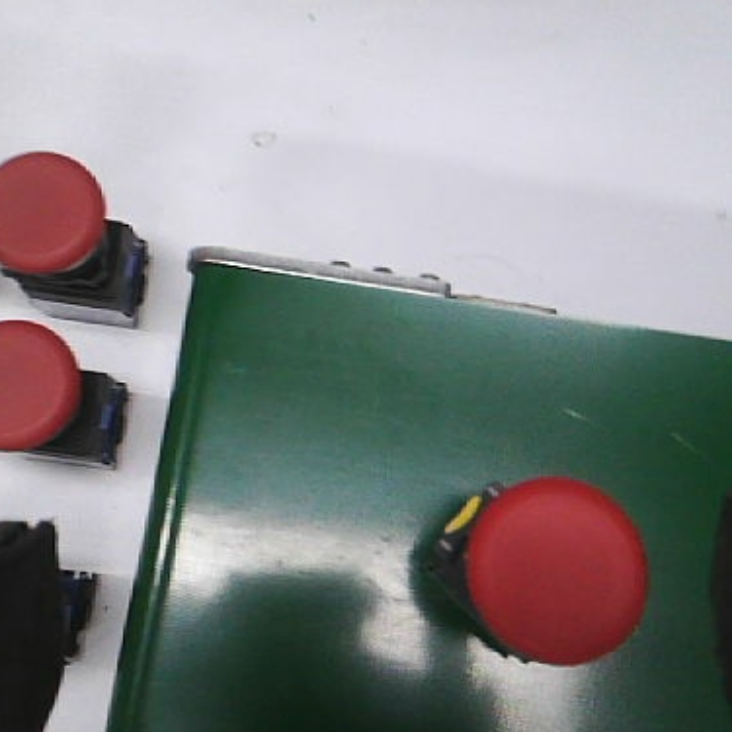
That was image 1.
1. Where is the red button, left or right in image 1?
right
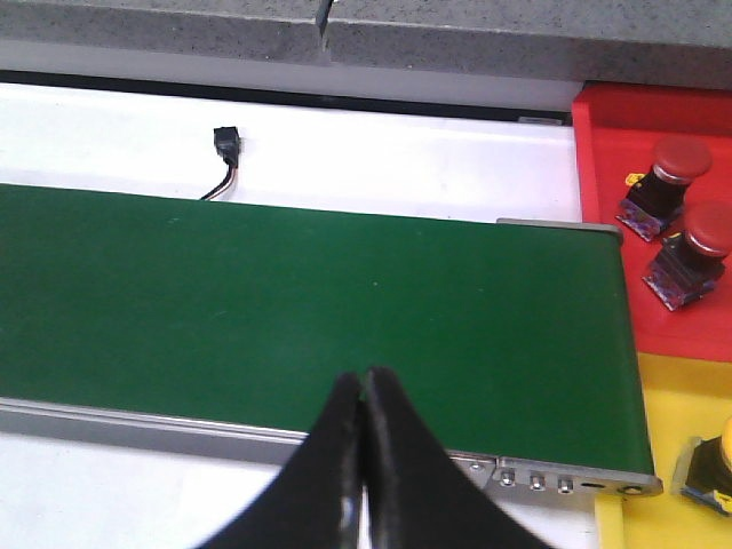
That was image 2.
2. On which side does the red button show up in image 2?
right
